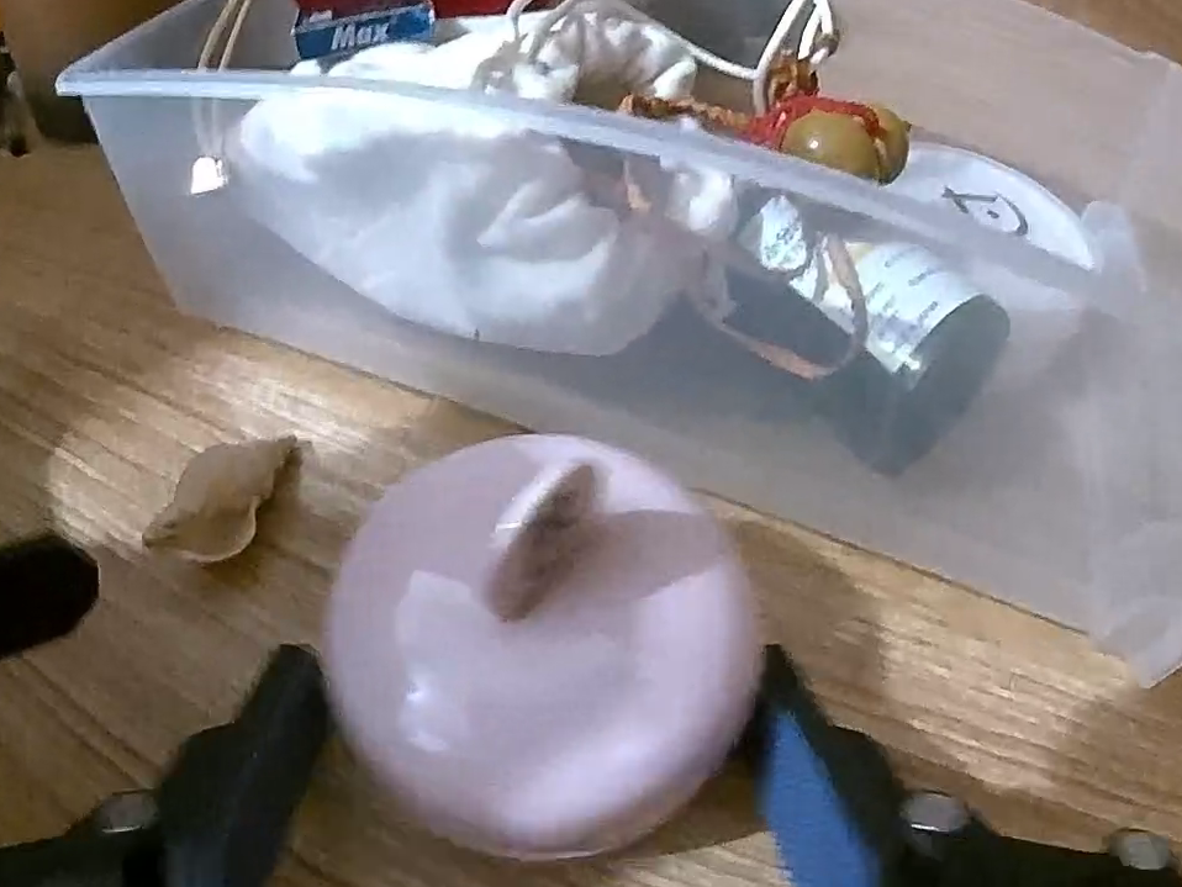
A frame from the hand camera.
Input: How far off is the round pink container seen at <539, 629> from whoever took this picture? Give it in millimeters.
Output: Roughly 87 millimeters from the viewpoint.
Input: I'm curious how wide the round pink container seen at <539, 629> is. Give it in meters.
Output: The round pink container seen at <539, 629>: about 0.056 meters.
